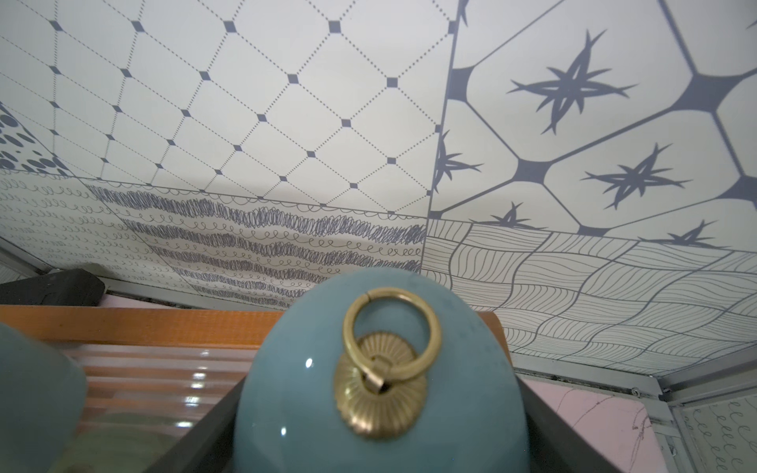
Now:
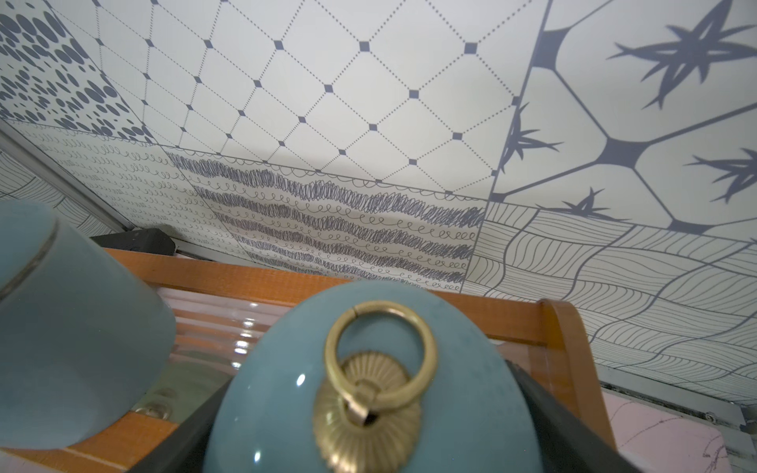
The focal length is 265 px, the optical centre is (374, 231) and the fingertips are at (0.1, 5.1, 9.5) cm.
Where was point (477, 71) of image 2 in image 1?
[401, 102]
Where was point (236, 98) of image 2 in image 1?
[164, 128]
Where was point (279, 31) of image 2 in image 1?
[204, 62]
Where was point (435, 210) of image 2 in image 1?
[381, 229]
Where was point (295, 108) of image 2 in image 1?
[229, 137]
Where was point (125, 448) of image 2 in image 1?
out of view
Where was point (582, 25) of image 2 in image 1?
[483, 64]
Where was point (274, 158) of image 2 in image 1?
[212, 187]
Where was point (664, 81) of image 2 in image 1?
[553, 111]
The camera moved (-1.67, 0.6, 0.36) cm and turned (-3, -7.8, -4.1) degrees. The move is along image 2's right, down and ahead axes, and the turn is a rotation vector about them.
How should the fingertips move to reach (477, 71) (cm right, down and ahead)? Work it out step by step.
In image 1: (401, 102)
Lens distortion: small
Corrected for the turn = (401, 102) rotated by (3, 7.8, 4.1) degrees = (450, 84)
Shift in x = 450 - 477 = -27 px
Pixels from centre = 450 - 374 = 76 px
Depth = (focal length × move right - pixels from centre × move ahead) / shift = (265 × (-1.67) - 76 × 0.36) / (-27) = (-442.55 - 27.36) / (-27) = -469.91 / (-27) = 17.4 cm
Right of the camera ≈ 6.7 cm
Down from the camera ≈ -9.8 cm
From the fingertips = (right, down, depth) - fingertips = (6.7, -9.8, 17.4) - (0.1, 5.1, 9.5) = (6.6, -14.9, 7.9) cm
Is that point where the fingertips would close? no
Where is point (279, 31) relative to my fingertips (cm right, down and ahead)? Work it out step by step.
In image 1: (204, 62)
Lens distortion: small
Corrected for the turn = (204, 62) rotated by (3, 7.8, 4.1) degrees = (258, 45)
Shift in x = 258 - 279 = -21 px
Pixels from centre = 258 - 374 = -116 px
Depth = (focal length × move right - pixels from centre × move ahead) / shift = (265 × (-1.67) - (-116) × 0.36) / (-21) = (-442.55 - (-41.76)) / (-21) = -400.79 / (-21) = 19.1 cm
Right of the camera ≈ -6.9 cm
Down from the camera ≈ -13.5 cm
From the fingertips = (right, down, depth) - fingertips = (-6.9, -13.5, 19.1) - (0.1, 5.1, 9.5) = (-7.0, -18.6, 9.6) cm
Is that point where the fingertips would close? no
